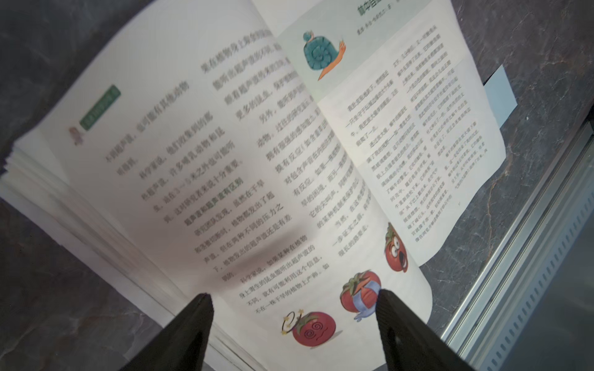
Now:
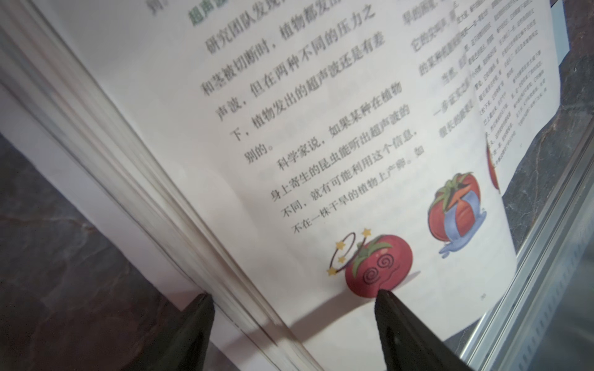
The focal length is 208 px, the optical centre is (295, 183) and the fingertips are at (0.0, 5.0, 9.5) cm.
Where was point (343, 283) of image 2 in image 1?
[292, 338]
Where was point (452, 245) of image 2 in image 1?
[362, 314]
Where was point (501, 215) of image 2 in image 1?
[408, 285]
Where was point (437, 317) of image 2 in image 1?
[362, 357]
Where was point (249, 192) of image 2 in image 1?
[227, 295]
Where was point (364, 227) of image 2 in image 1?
[299, 308]
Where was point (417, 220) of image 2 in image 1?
[333, 302]
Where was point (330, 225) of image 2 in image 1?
[277, 308]
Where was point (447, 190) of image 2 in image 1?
[351, 284]
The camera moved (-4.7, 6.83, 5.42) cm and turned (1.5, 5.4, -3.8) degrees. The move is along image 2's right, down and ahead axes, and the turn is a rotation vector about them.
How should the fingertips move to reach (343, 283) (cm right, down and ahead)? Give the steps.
Match in image 1: (292, 338)
Lens distortion: small
Corrected for the turn = (292, 338) rotated by (-1.5, -5.4, 3.8) degrees = (261, 347)
Parallax in x = 261 - 343 = -82 px
Pixels from centre = 261 - 295 = -34 px
Depth = (focal length * move right - pixels from centre * move ahead) / parallax = (208 * (-4.7) - (-34) * 5.42) / (-82) = (-977.6 - (-184.28)) / (-82) = -793.32 / (-82) = 9.7 cm
Right of the camera ≈ 2.2 cm
Down from the camera ≈ 4.3 cm
From the fingertips = (right, down, depth) - fingertips = (2.2, 4.3, 9.7) - (0.0, 5.0, 9.5) = (2.2, -0.7, 0.2) cm
Between the fingers? maybe
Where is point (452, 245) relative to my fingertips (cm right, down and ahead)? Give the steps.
Match in image 1: (362, 314)
Lens distortion: small
Corrected for the turn = (362, 314) rotated by (-1.5, -5.4, 3.8) degrees = (333, 322)
Parallax in x = 333 - 452 = -119 px
Pixels from centre = 333 - 295 = 38 px
Depth = (focal length * move right - pixels from centre * move ahead) / parallax = (208 * (-4.7) - 38 * 5.42) / (-119) = (-977.6 - 205.96) / (-119) = -1183.56 / (-119) = 9.9 cm
Right of the camera ≈ 7.5 cm
Down from the camera ≈ 2.8 cm
From the fingertips = (right, down, depth) - fingertips = (7.5, 2.8, 9.9) - (0.0, 5.0, 9.5) = (7.5, -2.2, 0.4) cm
Between the fingers? no
